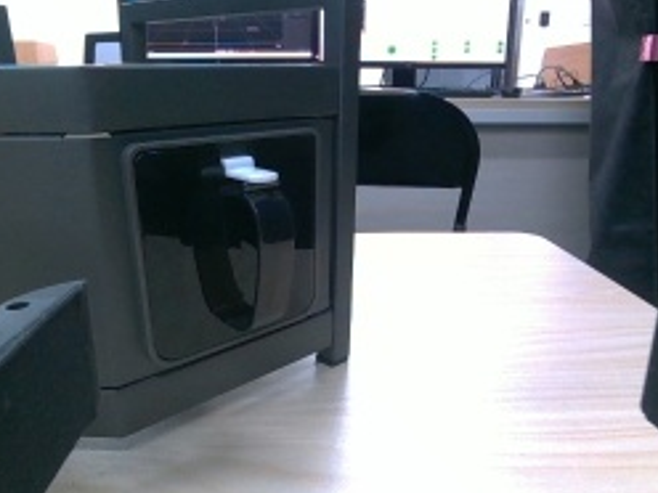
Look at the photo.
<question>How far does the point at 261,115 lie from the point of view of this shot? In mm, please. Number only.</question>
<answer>181</answer>
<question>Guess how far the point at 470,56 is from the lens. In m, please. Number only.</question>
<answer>1.826</answer>
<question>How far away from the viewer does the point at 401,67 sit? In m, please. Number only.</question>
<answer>1.860</answer>
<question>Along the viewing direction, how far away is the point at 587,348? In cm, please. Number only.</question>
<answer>25.3</answer>
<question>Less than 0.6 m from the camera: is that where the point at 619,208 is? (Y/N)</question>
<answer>N</answer>
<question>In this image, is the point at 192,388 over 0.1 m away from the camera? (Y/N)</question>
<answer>Y</answer>
